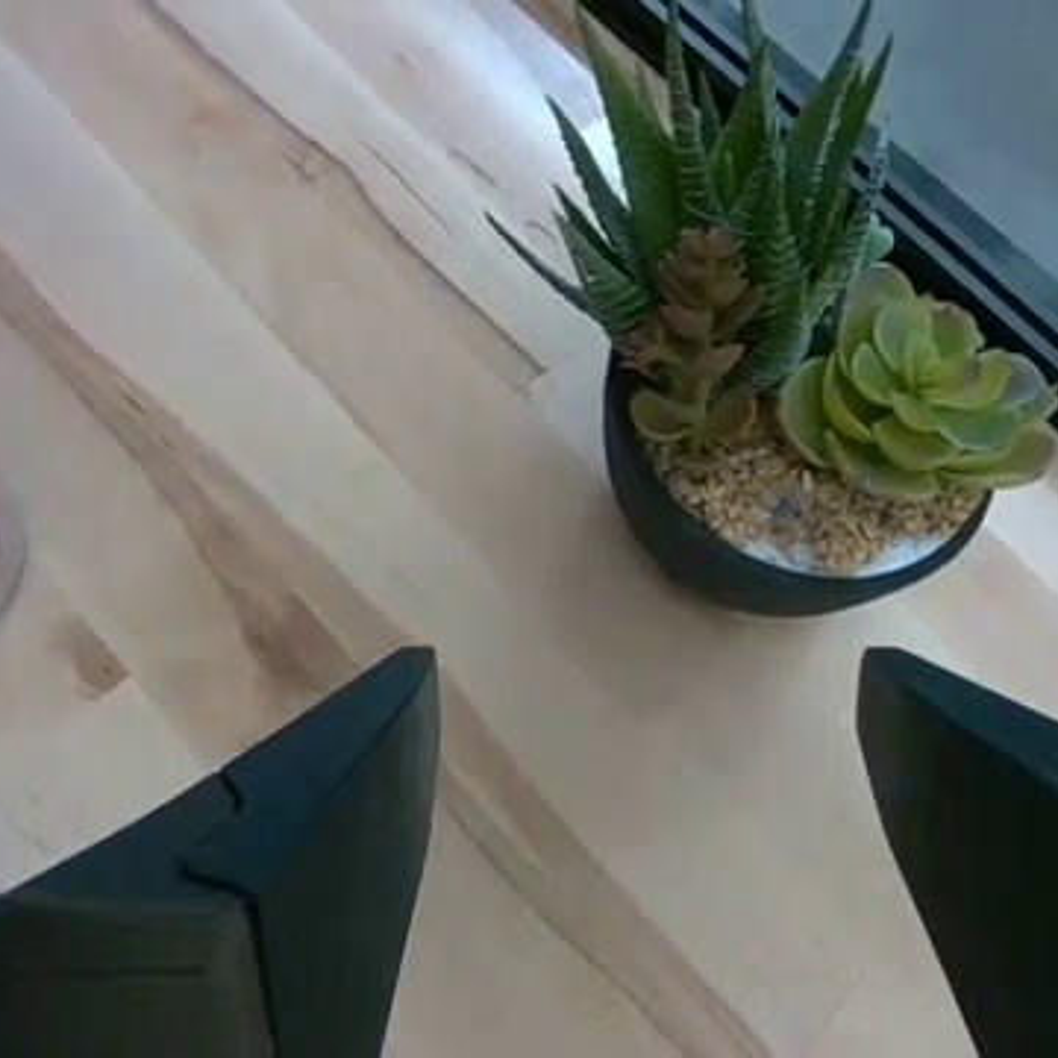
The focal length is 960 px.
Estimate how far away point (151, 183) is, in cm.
29.8
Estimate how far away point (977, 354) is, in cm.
23.2
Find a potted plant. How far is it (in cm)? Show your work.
Location: (818, 415)
Edges: (667, 95), (902, 586)
Apparent size = sqrt((902 - 667)^2 + (586 - 95)^2) = 544 px
Physical size: about 12.4 cm
Distance from the camera = focal length * physical size / apparent size = 960 * 12.4 / 544 = 21.9 cm
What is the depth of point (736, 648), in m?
0.271
